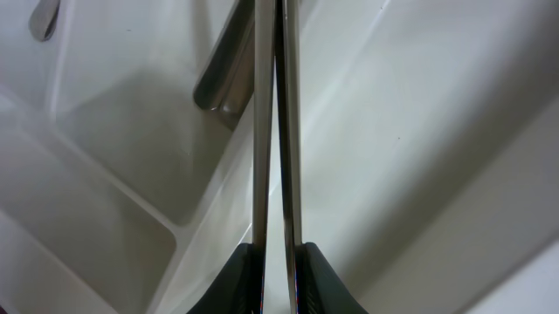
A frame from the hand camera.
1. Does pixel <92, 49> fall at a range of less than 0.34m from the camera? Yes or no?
yes
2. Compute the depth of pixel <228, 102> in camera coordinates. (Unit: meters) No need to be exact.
0.16m
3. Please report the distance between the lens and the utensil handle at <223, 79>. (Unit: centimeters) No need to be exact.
16cm
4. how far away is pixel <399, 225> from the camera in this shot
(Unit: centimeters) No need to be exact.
14cm
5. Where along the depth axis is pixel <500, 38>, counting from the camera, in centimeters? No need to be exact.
11cm
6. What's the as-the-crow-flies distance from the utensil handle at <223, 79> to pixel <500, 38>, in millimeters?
126mm
